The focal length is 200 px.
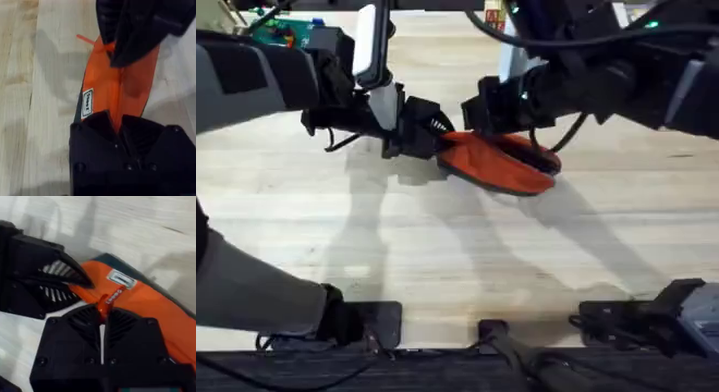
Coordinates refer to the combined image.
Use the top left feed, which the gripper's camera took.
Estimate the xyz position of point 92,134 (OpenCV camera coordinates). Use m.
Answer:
(-0.004, 0.027, 0.146)

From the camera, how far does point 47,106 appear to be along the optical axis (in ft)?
0.97

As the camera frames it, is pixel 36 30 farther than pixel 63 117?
Yes

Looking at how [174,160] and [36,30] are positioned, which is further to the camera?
[36,30]

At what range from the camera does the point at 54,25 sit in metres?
0.38

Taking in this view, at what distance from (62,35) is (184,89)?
0.729 ft

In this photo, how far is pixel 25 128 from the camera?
278 millimetres

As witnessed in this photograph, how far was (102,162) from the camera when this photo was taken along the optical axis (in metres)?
0.13

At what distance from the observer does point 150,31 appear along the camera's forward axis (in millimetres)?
126

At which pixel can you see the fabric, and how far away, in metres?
[134, 93], 0.223 metres

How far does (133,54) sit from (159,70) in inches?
7.67

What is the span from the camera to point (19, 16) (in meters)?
0.39

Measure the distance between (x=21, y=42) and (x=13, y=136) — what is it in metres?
0.18

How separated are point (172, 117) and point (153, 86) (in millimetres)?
54

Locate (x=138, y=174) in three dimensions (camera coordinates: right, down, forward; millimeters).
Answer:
(22, 42, 113)

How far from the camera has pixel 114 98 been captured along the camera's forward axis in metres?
0.20

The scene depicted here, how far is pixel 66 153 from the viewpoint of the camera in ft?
0.87

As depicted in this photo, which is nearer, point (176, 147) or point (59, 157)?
point (176, 147)
